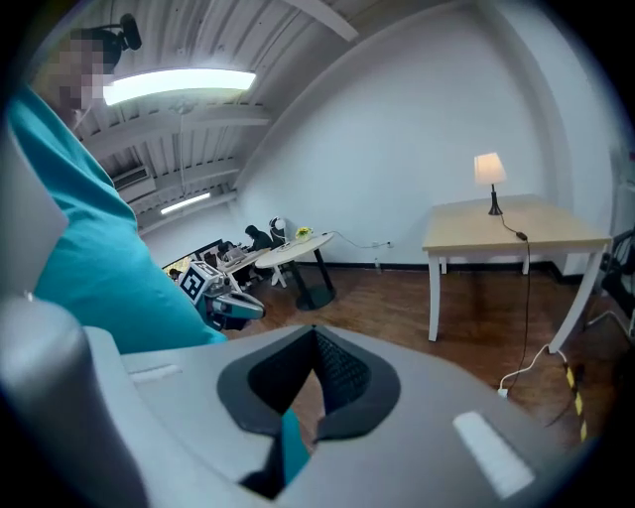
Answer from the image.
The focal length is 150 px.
camera distance the surface at (354, 146) minus the surface at (389, 135) = 0.29 meters.
sensor-to-surface at (415, 193) distance = 1.32 meters.
distance from camera to the surface at (361, 225) = 1.88 meters.
depth at the surface at (232, 317) = 0.30 meters.
distance camera to the surface at (423, 193) = 1.27 meters.
the surface at (321, 227) camera range = 2.35 meters.
